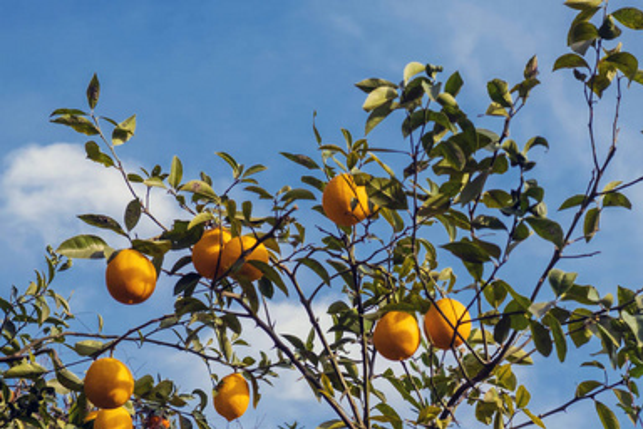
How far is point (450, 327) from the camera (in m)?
2.324
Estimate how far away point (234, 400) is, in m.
2.633
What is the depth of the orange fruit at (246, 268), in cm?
230.7
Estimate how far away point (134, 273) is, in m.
2.244
